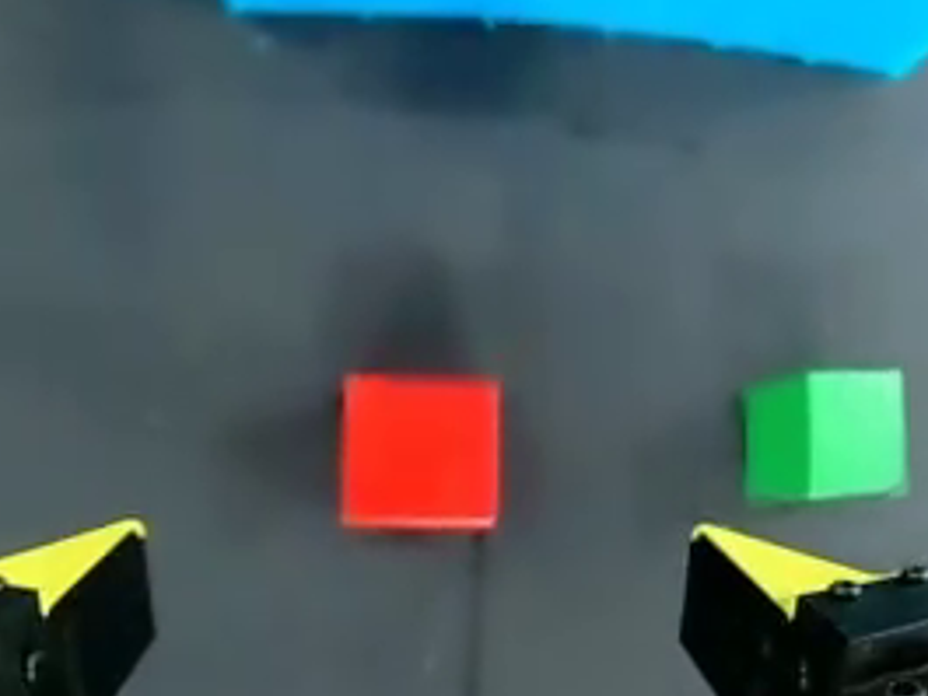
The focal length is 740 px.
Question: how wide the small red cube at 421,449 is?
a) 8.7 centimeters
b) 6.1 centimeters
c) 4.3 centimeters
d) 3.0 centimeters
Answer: d)

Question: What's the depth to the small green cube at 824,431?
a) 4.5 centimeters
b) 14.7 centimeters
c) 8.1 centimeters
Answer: b)

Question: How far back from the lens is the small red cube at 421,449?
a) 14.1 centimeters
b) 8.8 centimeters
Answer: a)

